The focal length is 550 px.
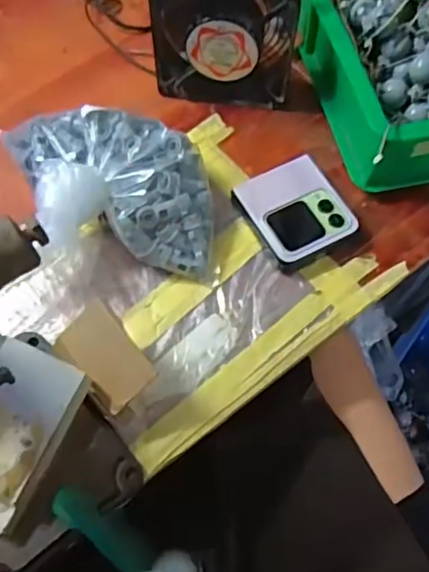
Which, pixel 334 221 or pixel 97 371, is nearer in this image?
pixel 97 371

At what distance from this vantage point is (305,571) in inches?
16.56

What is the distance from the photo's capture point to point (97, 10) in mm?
604

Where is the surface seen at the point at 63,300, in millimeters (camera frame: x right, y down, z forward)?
(-122, 12, 450)

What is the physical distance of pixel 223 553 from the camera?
0.433m

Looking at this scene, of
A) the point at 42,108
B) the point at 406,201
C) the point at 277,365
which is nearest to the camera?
the point at 277,365

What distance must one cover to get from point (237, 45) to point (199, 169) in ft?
0.391

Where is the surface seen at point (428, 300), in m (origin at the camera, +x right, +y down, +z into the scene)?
(0.353, 0.025, 0.894)

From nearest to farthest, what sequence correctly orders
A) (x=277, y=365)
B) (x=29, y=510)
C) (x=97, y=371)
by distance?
(x=29, y=510) < (x=97, y=371) < (x=277, y=365)

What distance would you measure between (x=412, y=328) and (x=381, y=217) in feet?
1.504

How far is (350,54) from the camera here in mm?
458

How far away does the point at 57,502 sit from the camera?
1.126ft

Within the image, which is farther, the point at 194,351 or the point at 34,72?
the point at 34,72

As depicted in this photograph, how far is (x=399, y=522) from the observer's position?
42.5 centimetres

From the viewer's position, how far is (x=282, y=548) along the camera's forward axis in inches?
17.07

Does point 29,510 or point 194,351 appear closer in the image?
point 29,510

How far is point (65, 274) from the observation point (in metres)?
0.459

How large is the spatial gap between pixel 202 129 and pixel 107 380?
270mm

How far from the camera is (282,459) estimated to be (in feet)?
1.490

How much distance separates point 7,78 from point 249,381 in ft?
1.306

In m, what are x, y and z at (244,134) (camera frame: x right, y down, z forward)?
(0.028, -0.144, 0.532)

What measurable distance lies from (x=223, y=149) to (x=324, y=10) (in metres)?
0.146

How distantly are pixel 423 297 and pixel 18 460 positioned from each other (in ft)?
2.335
